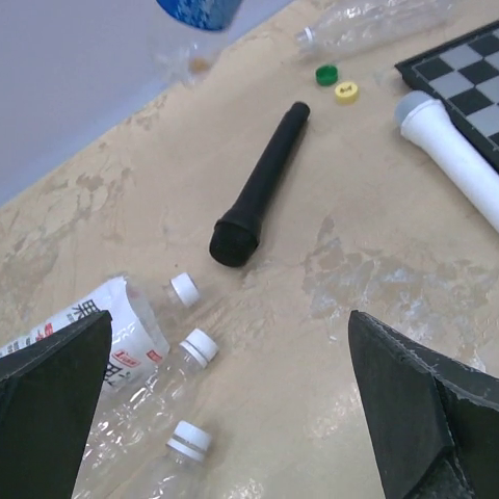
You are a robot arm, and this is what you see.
**Is the straight-line separation between the bottle at x=172, y=477 and the gripper's fingertips more than 50 centimeters?**
nope

**As seen in the frame, on which horizontal side of the white cap at x=183, y=285 are the fingertips?**
right

**Moving the bottle at x=172, y=477 toward the white cap at x=183, y=285: up or down, as seen in the picture?**
up

